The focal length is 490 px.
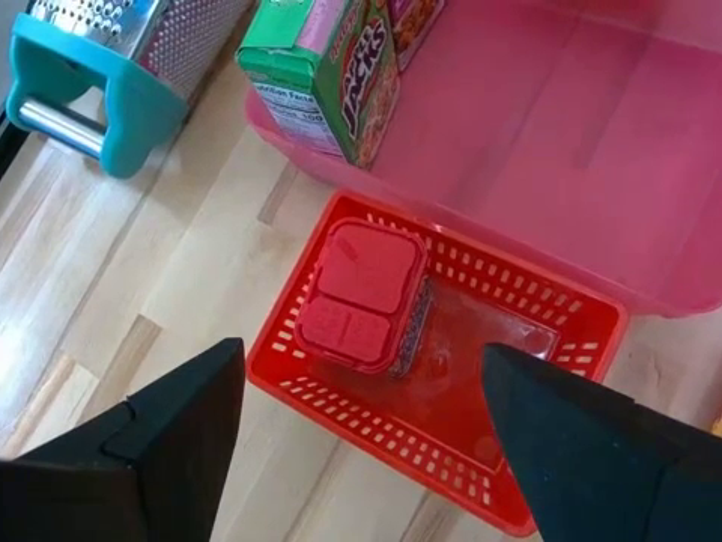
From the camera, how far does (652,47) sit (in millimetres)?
312

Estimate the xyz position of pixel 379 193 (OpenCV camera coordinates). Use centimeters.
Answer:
(1.0, -4.2, 27.0)

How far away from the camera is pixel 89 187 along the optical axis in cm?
36.1

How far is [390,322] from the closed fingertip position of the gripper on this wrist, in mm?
104

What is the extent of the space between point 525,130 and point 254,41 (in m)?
0.180

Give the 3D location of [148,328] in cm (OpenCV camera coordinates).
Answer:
(-14.7, 4.0, 32.3)

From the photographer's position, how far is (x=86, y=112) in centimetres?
37.4

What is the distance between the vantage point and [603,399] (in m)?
0.079

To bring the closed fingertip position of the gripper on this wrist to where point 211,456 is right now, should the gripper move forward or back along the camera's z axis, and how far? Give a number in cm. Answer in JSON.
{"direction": "back", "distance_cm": 2.7}

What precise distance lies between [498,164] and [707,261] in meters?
0.121

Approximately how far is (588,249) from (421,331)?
106mm

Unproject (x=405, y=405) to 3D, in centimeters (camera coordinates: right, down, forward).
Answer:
(2.5, 7.8, 28.3)

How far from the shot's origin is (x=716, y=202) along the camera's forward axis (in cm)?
27.5

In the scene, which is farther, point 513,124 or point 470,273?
point 513,124

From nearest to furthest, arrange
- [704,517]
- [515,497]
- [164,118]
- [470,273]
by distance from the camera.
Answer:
[704,517], [515,497], [470,273], [164,118]

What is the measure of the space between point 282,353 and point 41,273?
22.6cm

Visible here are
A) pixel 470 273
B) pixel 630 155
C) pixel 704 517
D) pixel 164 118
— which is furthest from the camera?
pixel 164 118

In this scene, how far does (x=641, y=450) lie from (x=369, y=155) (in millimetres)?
265

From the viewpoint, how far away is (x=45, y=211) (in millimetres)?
363

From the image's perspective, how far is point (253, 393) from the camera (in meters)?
0.301

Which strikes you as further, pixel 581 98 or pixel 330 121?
pixel 581 98

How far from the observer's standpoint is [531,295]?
255mm

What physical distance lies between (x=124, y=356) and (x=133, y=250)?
0.076 m

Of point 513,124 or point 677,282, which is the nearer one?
point 677,282

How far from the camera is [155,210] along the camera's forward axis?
1.133ft

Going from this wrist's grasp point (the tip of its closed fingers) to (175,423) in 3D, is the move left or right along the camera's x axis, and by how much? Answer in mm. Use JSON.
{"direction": "left", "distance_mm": 27}

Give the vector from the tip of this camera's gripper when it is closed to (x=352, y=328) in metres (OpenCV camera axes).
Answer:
(-0.005, 0.005, 0.104)
